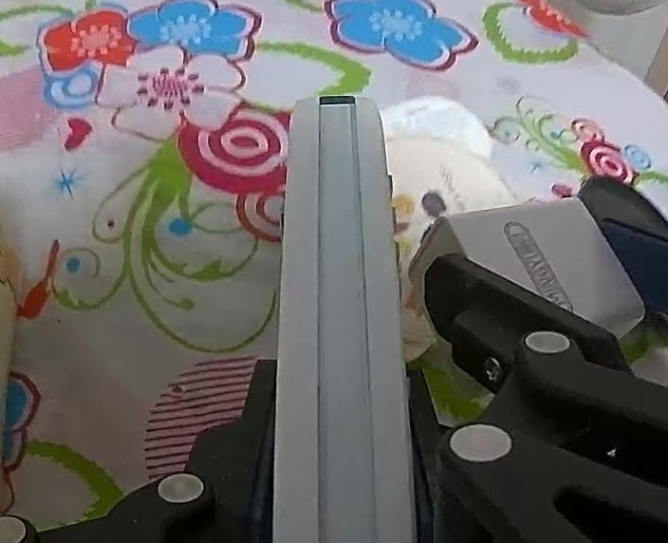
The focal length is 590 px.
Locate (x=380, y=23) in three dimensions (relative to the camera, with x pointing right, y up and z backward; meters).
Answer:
(0.026, 0.134, -0.296)

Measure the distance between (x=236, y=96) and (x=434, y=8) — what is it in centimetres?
14.4

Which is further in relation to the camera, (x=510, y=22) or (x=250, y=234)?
(x=510, y=22)

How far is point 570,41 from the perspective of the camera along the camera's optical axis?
31.1cm

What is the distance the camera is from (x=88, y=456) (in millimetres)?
152

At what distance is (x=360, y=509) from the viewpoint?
0.080 m

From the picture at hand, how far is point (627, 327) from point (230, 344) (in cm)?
11.5

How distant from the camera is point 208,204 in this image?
21.1cm

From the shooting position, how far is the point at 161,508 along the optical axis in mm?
75

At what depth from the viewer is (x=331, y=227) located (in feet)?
0.346

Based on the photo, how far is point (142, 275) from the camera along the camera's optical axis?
19.0 cm

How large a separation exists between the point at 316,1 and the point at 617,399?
0.296 m

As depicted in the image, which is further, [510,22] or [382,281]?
[510,22]

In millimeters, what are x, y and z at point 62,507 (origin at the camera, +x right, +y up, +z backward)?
(-76, -68, -142)

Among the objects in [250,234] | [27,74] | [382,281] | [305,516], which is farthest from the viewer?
[27,74]

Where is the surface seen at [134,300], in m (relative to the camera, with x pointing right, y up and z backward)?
(-0.066, -0.010, -0.184)

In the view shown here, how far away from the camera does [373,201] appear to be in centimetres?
10.8

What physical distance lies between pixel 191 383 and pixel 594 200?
14.4cm

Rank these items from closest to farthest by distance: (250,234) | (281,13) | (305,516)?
(305,516), (250,234), (281,13)

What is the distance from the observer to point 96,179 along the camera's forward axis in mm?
213

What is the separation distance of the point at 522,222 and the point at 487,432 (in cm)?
7.9

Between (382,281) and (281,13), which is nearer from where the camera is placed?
(382,281)

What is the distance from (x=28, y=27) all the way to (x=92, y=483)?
256 mm
